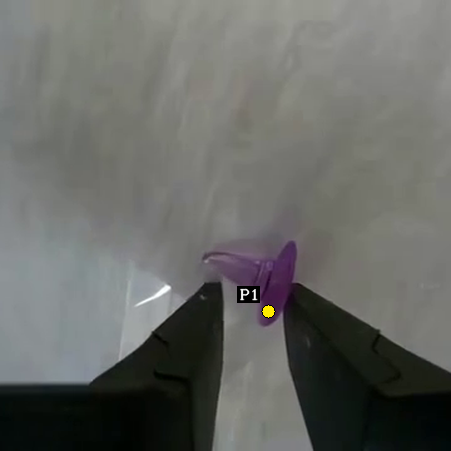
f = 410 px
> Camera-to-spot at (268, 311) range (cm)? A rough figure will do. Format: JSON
{"answer_cm": 11}
